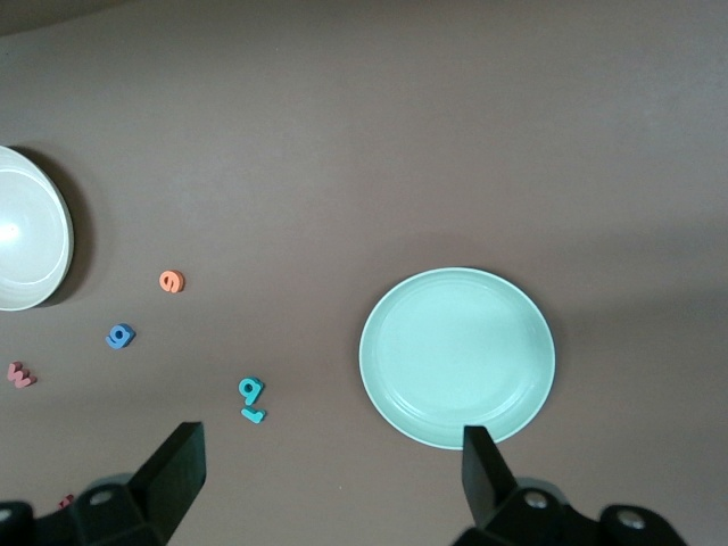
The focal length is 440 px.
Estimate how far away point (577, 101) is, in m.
0.411
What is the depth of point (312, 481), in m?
0.537
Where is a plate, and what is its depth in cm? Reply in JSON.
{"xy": [456, 349], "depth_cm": 47.2}
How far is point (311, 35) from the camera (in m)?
0.442
